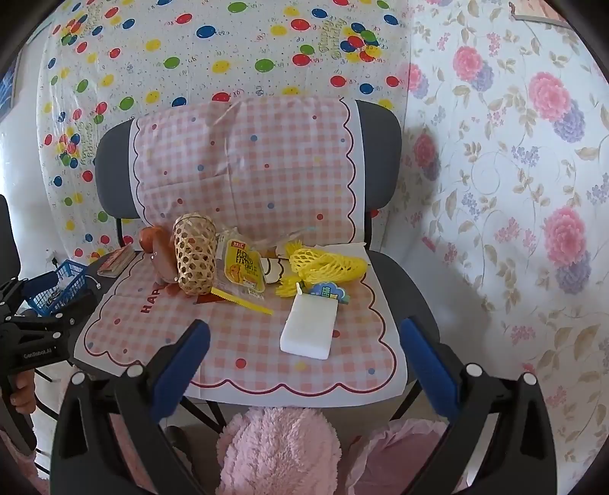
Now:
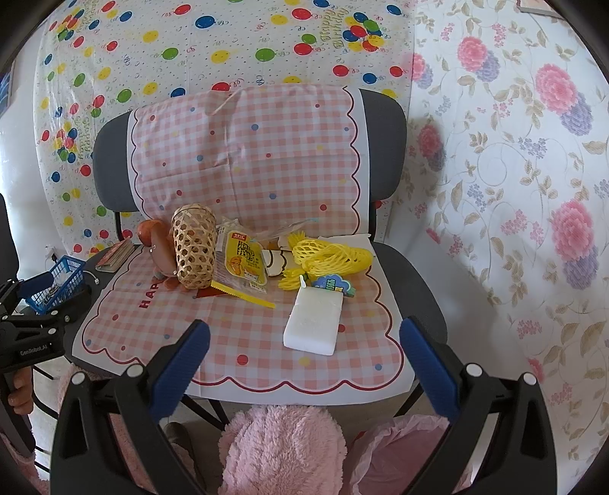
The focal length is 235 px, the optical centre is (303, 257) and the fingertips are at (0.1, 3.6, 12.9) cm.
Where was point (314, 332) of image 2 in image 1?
[309, 338]
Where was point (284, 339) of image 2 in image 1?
[281, 344]
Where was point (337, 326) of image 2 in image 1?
[332, 332]
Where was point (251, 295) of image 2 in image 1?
[249, 301]
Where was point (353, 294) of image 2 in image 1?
[348, 301]
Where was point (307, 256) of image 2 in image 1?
[303, 264]
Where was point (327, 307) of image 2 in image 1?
[322, 313]
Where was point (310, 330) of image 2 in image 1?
[305, 335]
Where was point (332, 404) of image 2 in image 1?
[327, 406]
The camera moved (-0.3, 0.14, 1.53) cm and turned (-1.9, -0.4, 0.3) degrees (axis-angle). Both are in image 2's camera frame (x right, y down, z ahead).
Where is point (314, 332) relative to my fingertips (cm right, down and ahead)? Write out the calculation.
In image 1: (309, 338)
Lens distortion: small
Without the rotation = (309, 338) rotated by (1.9, 0.4, -0.3) degrees = (311, 329)
Disparity in x = 311 - 314 = -3 px, too small to triangulate
Estimated depth ≈ 29.8 cm
Right of the camera ≈ 1.4 cm
Down from the camera ≈ 10.0 cm
From the fingertips = (right, down, depth) - fingertips = (1.4, 10.0, 29.8) - (0.1, 3.6, 12.9) = (1.3, 6.4, 16.9) cm
Between the fingers? no
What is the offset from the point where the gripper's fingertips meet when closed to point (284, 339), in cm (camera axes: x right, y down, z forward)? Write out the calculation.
In image 1: (281, 344)
Lens distortion: small
Without the rotation = (281, 344) rotated by (1.9, 0.4, -0.3) degrees = (283, 335)
Disparity in y = 335 - 339 = -4 px, too small to triangulate
Estimated depth ≈ 30.0 cm
Right of the camera ≈ -2.5 cm
Down from the camera ≈ 11.0 cm
From the fingertips = (right, down, depth) - fingertips = (-2.5, 11.0, 30.0) - (0.1, 3.6, 12.9) = (-2.6, 7.4, 17.1) cm
Between the fingers? no
